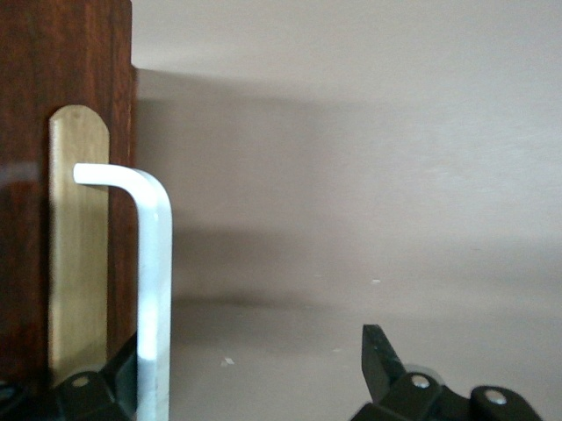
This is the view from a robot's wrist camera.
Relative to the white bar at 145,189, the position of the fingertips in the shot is lower.
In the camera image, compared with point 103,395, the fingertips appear higher.
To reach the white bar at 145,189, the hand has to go left.
